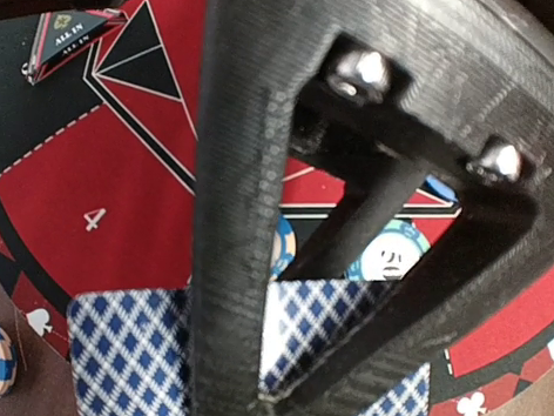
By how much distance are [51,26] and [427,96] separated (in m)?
0.247

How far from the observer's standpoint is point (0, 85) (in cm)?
19.9

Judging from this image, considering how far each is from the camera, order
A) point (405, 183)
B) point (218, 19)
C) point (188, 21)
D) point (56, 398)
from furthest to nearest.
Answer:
point (188, 21) > point (56, 398) > point (405, 183) > point (218, 19)

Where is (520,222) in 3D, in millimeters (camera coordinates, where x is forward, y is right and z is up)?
(49, 35, -2)

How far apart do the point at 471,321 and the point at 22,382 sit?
202 mm

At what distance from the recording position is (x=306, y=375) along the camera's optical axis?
0.059m

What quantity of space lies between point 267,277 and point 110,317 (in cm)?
2.5

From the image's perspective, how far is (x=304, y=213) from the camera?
0.586 ft

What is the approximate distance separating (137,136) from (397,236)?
5.23 inches

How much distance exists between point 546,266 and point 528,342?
155mm

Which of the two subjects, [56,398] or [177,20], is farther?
[177,20]

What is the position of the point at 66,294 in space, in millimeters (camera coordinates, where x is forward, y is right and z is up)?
(168, -101, -40)

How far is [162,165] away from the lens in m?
0.184

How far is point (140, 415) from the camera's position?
0.051 m

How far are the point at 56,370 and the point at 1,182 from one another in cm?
10.6

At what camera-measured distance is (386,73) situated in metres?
0.040

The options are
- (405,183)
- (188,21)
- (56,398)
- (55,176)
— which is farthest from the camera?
(188,21)

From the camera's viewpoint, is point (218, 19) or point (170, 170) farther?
point (170, 170)

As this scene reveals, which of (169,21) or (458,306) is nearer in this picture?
(458,306)

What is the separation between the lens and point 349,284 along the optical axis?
0.063 m

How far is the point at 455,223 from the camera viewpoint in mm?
61

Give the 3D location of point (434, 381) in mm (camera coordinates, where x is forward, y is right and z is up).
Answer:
(159, 73, -78)

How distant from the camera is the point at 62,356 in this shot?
16.0 cm
